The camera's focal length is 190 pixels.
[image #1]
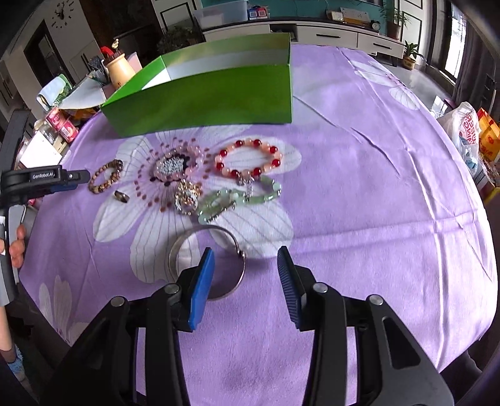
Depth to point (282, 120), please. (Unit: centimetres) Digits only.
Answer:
19.8
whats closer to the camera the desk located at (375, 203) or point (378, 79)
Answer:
desk located at (375, 203)
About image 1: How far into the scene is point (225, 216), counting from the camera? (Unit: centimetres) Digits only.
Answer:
15.8
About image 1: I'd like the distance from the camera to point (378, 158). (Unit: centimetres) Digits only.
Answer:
16.1
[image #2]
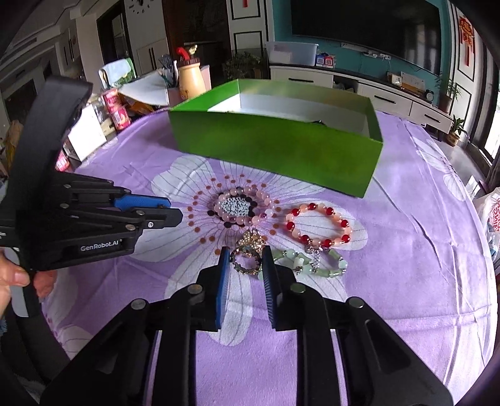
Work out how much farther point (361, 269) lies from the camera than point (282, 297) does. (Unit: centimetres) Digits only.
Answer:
6.6
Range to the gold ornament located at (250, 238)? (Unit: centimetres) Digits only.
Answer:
15.6
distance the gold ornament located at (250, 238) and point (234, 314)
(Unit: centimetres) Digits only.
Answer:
6.4
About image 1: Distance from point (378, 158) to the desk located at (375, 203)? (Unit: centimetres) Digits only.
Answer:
5.7
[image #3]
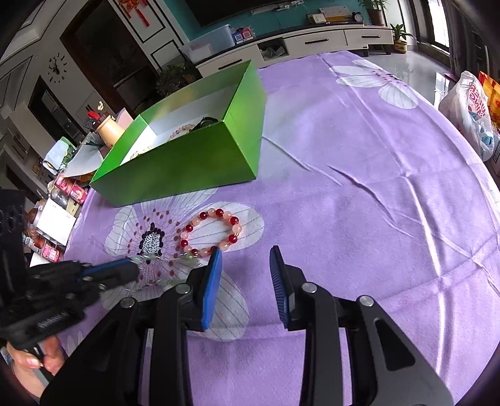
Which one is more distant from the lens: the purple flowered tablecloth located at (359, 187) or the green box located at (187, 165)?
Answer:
green box
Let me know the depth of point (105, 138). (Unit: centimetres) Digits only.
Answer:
39.3
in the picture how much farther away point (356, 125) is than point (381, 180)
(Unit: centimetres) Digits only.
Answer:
4.6
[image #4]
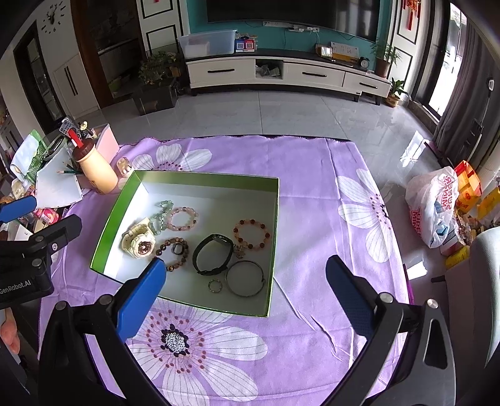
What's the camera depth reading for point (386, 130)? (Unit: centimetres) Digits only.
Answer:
130.7
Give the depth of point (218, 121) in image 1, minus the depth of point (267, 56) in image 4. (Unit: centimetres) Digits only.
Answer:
-104.6
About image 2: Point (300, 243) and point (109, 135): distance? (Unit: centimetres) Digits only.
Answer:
57.1
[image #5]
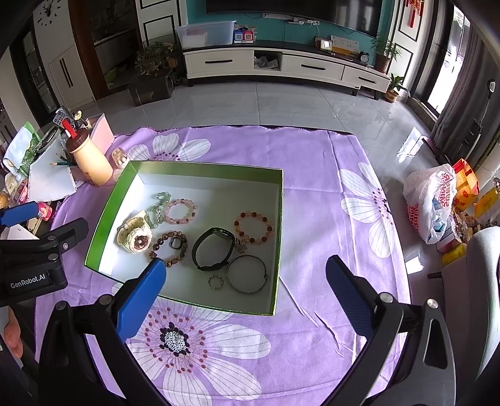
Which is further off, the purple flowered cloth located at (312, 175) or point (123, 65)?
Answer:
point (123, 65)
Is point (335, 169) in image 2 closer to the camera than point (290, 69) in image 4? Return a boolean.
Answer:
true
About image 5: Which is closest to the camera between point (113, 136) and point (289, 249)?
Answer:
point (289, 249)
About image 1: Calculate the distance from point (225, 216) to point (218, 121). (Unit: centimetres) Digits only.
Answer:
12.5
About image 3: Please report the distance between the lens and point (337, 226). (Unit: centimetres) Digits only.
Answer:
13.4
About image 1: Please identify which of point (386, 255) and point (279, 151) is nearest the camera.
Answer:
point (386, 255)
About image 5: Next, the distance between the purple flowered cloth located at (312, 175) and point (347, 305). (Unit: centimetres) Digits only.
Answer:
32.6
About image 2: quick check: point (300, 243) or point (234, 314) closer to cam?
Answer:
point (234, 314)
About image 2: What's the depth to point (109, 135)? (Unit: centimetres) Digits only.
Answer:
43.0
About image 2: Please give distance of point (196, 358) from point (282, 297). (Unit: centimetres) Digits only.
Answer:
9.2
